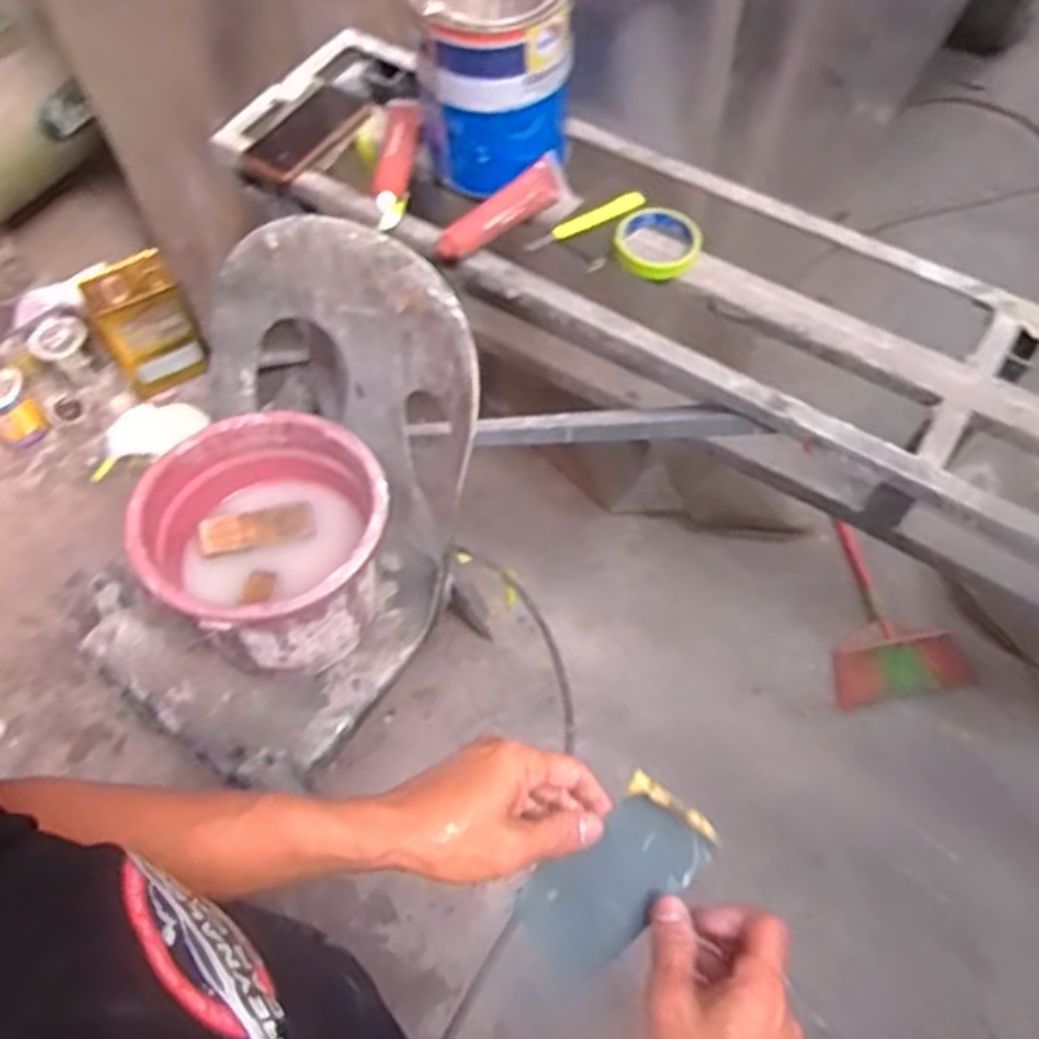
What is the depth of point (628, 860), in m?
0.514
